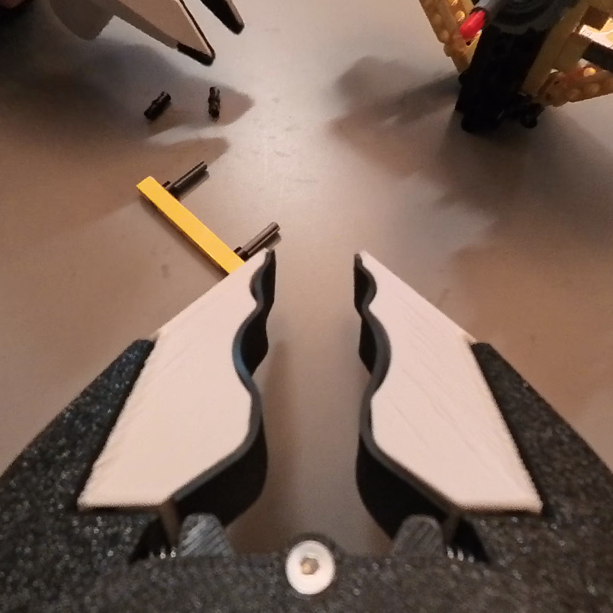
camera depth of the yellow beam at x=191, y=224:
7.2 inches
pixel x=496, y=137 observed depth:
8.1 inches
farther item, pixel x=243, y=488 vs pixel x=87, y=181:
pixel x=87, y=181
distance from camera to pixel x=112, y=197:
7.8 inches
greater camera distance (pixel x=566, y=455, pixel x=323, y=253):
pixel x=323, y=253
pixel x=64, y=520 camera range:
2.5 inches
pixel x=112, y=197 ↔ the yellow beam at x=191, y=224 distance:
1.8 inches
